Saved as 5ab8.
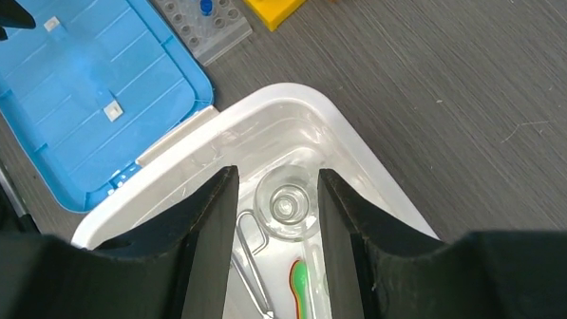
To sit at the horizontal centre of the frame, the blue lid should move right.
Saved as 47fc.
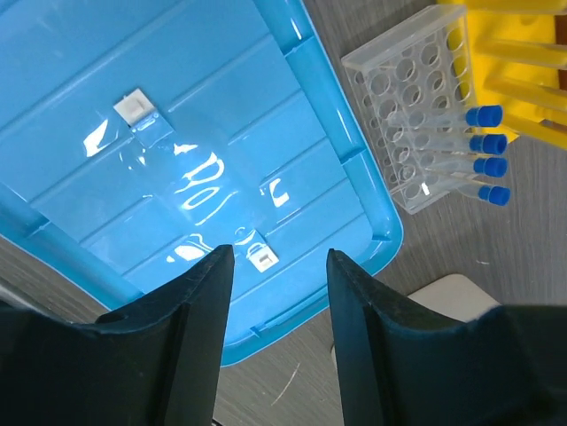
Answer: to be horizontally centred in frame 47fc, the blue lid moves left.
